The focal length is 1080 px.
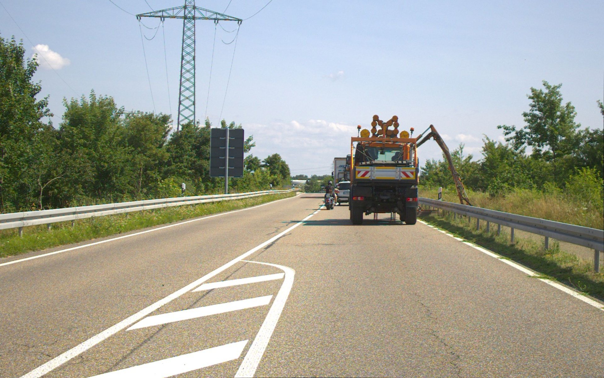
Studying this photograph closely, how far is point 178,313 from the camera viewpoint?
11896 millimetres

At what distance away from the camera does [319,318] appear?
11.7 meters

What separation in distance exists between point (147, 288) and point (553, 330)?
20.0 ft

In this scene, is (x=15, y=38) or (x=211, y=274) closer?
(x=211, y=274)

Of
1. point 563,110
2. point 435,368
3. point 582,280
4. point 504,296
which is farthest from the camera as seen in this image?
point 563,110

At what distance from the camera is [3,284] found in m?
15.1

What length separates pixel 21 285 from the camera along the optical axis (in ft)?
49.5

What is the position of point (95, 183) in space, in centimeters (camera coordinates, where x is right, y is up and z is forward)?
(-1057, 8, 5568)

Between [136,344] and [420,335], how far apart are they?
2.75 meters

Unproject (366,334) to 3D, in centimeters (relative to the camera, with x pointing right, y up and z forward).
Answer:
(64, -143, 1041)

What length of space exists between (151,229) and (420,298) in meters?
17.3

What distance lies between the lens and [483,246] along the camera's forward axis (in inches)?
956

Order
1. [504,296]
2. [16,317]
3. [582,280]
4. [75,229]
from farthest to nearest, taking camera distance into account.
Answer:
1. [75,229]
2. [582,280]
3. [504,296]
4. [16,317]

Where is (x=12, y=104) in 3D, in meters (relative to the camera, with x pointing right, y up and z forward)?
(-11.67, 3.25, 43.69)

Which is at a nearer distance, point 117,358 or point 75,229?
point 117,358

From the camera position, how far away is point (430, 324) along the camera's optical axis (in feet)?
37.0

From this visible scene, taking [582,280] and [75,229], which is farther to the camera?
[75,229]

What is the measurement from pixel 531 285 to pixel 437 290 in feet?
5.52

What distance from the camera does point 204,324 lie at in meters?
11.1

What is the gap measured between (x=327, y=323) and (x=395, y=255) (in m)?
10.3

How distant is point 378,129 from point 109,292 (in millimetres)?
25449

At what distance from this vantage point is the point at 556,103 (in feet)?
183

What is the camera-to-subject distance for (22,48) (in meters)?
45.3
